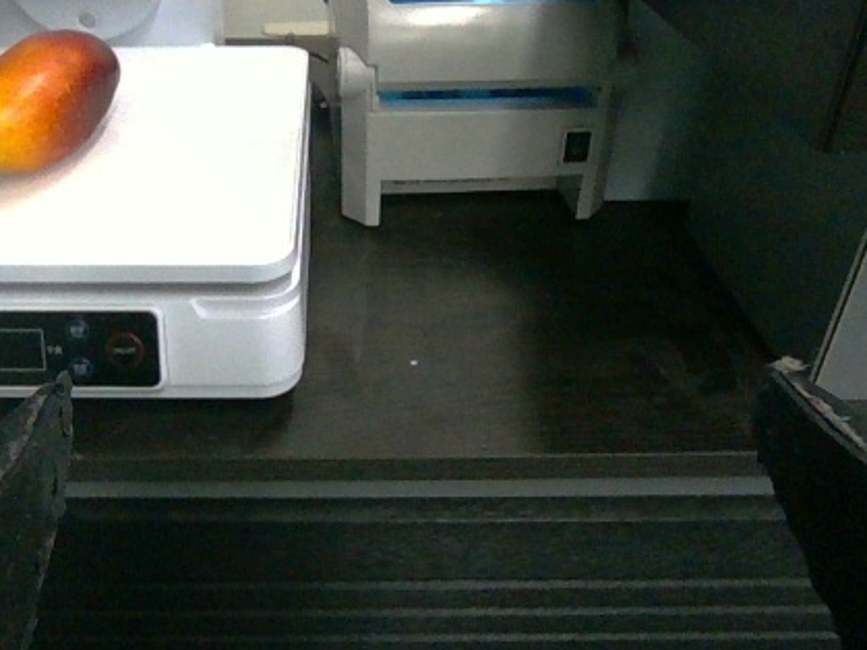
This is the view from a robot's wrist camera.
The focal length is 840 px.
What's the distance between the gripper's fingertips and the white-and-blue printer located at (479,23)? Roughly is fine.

Roughly 42 centimeters.

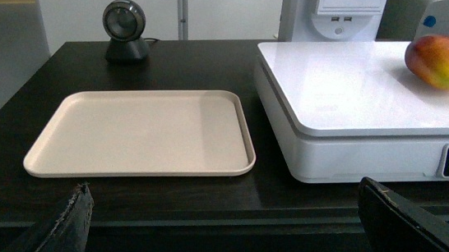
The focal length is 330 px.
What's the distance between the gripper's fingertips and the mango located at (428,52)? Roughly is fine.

Roughly 44 centimeters.

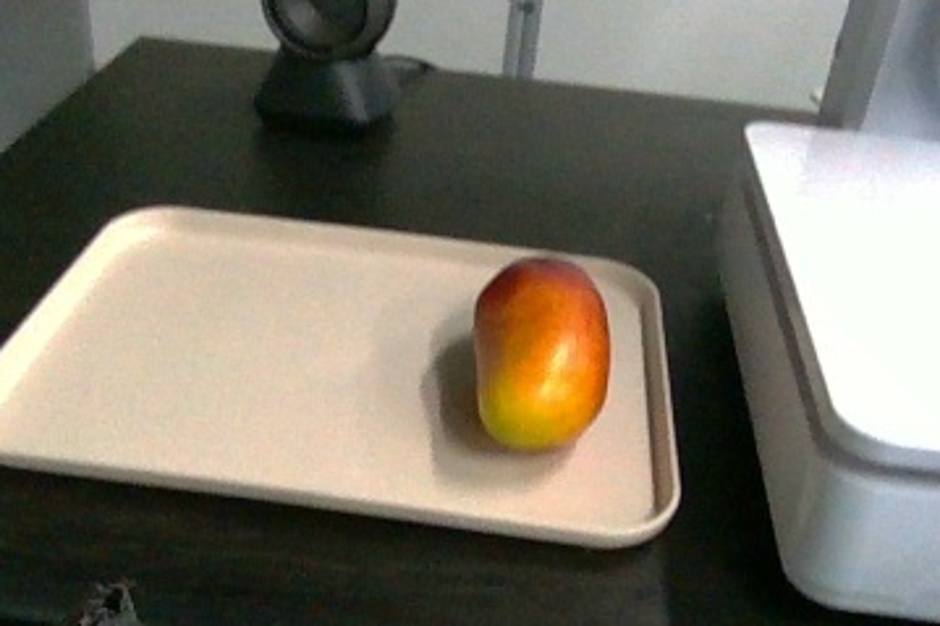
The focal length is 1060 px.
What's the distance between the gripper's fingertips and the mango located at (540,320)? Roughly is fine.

Roughly 35 centimeters.

